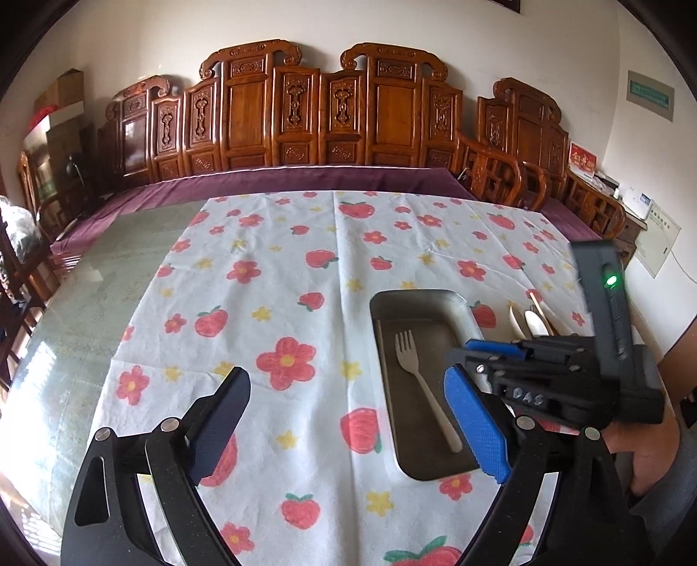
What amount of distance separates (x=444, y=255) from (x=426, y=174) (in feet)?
2.667

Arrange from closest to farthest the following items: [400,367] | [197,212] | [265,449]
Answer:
1. [265,449]
2. [400,367]
3. [197,212]

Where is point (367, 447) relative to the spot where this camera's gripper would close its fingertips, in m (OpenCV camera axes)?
(0.019, 0.112, 0.098)

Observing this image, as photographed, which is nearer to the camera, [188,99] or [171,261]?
[171,261]

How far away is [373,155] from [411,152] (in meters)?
0.188

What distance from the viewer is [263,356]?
298 millimetres

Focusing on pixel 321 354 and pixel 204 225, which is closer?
pixel 321 354

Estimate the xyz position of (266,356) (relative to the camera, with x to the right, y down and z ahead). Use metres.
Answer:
(-0.095, 0.071, 0.298)

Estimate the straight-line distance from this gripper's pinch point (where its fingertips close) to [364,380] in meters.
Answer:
0.165

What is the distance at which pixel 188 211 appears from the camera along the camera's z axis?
0.563 metres

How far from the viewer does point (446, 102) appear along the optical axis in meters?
0.994

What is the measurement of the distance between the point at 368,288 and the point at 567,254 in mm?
570

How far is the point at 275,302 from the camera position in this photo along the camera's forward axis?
14.19 inches

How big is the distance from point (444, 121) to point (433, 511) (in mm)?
1430

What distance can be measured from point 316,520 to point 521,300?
1.415ft

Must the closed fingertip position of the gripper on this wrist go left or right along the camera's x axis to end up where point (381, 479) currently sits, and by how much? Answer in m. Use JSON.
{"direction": "right", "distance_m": 0.031}

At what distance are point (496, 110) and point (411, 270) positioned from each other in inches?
51.28

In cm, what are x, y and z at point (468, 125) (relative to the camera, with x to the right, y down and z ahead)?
(62.7, -89.1, 108.7)

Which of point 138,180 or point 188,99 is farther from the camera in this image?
point 138,180

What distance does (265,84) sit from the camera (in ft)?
3.011

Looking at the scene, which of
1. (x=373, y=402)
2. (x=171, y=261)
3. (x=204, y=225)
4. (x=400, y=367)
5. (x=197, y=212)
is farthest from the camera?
(x=197, y=212)

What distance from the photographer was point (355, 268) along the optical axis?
16.49 inches

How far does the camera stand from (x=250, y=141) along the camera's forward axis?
106.6cm

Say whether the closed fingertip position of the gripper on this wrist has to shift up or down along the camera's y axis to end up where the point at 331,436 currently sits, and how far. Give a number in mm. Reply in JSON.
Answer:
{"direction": "down", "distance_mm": 102}

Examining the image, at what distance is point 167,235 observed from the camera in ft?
1.589

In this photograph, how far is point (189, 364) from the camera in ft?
0.915

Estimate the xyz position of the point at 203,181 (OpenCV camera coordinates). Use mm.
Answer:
(-656, -519, 1007)
